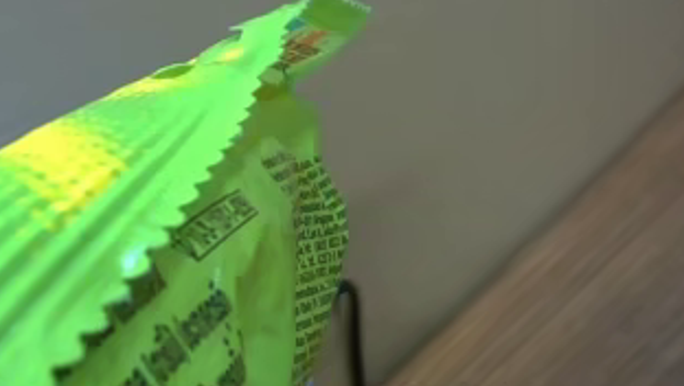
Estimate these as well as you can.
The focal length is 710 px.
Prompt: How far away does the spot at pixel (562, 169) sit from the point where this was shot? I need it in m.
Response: 0.397

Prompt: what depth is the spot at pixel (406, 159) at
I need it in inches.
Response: 12.6

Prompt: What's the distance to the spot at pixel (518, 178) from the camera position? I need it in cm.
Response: 37.4

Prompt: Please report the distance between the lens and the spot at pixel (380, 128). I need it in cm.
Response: 30.8

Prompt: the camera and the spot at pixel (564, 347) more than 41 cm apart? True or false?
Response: False

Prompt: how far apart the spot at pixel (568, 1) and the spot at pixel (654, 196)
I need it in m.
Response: 0.105

